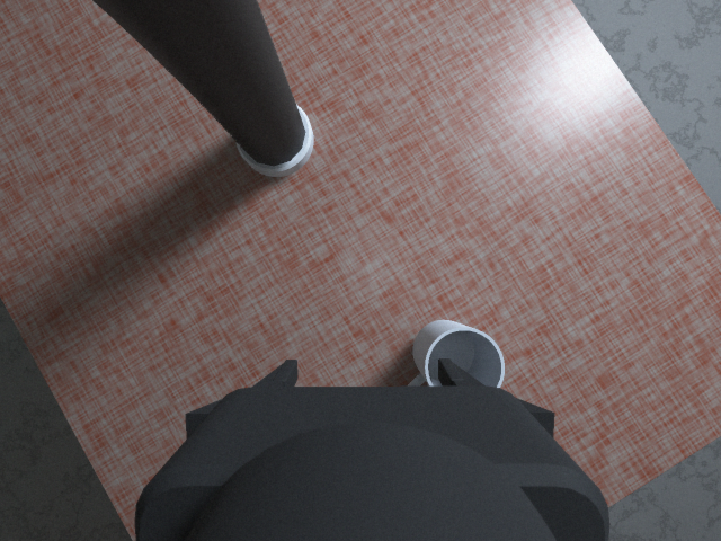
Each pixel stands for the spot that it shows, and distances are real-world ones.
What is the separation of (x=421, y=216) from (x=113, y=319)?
1.275 feet

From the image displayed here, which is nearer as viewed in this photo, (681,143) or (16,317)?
(16,317)

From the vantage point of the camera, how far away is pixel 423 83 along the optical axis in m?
0.431

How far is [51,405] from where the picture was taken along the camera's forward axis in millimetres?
1083

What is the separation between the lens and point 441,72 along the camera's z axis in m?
0.432

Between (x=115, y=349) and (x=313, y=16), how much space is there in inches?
18.59

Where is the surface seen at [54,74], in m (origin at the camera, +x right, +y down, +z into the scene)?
(-0.382, -0.244, 0.441)

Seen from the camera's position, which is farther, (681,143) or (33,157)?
(681,143)

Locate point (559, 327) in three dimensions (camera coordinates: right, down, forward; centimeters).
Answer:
(23.2, 6.6, 41.1)

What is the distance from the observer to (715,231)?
41.4 centimetres

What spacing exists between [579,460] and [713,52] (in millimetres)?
1432

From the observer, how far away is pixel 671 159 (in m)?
0.420

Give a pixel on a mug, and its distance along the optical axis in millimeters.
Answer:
(460, 351), 408 millimeters

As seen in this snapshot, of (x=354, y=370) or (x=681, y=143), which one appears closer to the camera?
(x=354, y=370)

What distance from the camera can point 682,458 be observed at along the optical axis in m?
0.400

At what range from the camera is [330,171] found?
0.427 metres

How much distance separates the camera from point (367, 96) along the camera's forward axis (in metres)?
0.432

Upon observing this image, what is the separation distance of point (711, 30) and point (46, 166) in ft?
5.760
